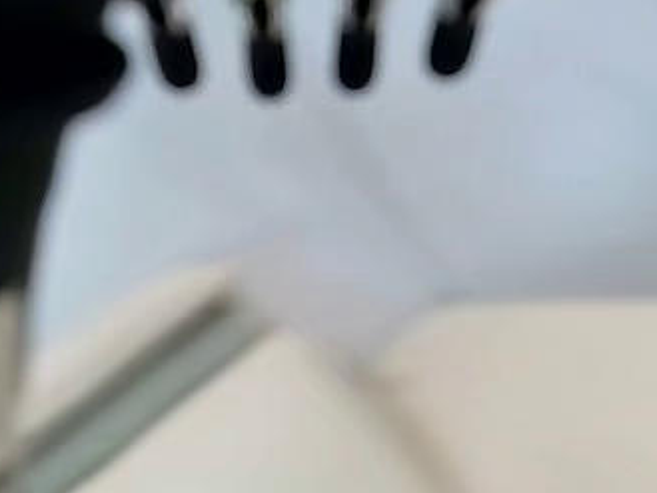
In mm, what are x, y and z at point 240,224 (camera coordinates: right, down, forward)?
(-114, -29, 815)

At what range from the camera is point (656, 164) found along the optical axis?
0.997 meters

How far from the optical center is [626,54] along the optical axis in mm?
971

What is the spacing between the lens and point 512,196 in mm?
935

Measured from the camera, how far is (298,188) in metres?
0.839

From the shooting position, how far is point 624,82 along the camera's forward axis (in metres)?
0.974

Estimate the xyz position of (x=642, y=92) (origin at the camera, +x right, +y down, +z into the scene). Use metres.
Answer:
(0.494, -0.243, 0.983)

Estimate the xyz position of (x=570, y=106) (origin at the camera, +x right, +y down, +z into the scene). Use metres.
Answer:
(0.370, -0.215, 0.954)

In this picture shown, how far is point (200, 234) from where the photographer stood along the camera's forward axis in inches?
31.50

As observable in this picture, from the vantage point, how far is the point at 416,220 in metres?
0.892

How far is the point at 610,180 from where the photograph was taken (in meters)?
0.978

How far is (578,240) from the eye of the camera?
96.7cm
